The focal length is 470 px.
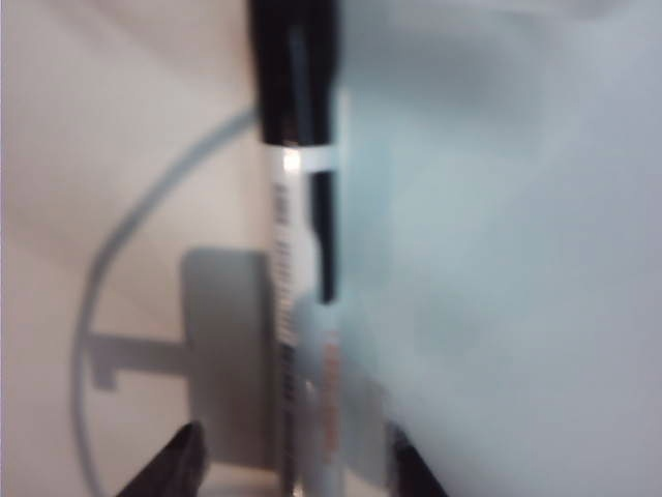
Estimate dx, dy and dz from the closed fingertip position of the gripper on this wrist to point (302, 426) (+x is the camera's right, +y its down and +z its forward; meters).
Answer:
(0.001, 0.005, 0.017)

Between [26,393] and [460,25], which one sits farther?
[26,393]

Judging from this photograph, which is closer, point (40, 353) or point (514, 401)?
point (514, 401)

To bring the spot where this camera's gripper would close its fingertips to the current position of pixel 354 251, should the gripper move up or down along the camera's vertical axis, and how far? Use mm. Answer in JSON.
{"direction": "up", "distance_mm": 36}

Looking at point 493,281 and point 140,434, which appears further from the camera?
point 140,434

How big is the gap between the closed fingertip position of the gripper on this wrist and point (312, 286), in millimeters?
29

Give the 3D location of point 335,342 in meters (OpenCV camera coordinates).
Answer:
(0.000, 0.022, 0.109)

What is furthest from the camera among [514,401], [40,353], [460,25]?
[40,353]

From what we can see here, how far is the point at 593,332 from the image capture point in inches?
3.97

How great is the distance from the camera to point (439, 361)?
110mm

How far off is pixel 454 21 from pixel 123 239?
0.290 feet

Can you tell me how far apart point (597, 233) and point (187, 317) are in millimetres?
95

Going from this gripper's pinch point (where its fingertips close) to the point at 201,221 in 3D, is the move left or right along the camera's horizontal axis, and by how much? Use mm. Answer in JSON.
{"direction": "left", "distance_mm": 23}

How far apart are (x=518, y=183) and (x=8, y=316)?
0.443 feet

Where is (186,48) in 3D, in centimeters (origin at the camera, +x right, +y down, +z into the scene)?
(-3.1, -4.1, 9.8)

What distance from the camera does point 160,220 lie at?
0.366 feet

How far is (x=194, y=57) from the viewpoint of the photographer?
99mm

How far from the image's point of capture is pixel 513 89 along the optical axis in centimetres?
8.9

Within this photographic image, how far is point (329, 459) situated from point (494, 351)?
1.92 inches

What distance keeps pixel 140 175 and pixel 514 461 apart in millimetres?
112

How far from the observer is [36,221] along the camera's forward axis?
0.388ft

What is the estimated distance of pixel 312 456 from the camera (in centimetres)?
11.5

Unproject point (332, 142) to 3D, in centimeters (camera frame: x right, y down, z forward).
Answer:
(-0.1, -2.2, 9.7)

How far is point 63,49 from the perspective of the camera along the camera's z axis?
104 millimetres

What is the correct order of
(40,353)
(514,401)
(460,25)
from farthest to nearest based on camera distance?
(40,353), (514,401), (460,25)

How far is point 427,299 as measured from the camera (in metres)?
0.10

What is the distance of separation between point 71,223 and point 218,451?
0.07 meters
